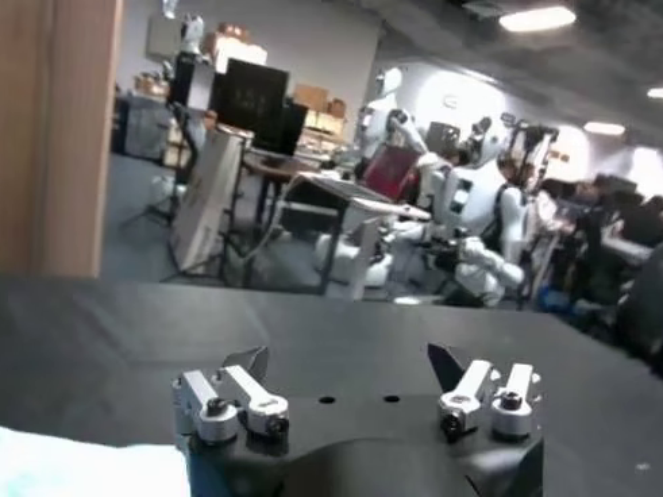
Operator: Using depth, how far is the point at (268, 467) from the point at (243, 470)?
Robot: Approx. 0.8 cm
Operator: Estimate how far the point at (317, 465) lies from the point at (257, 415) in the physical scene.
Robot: Approx. 2.6 cm
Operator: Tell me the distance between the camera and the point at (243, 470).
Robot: Approx. 14.2 cm
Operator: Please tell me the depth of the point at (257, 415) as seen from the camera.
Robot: Approx. 15.0 cm
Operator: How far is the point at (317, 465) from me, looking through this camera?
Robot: Approx. 13.8 cm
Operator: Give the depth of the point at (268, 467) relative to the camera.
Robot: Approx. 14.1 cm
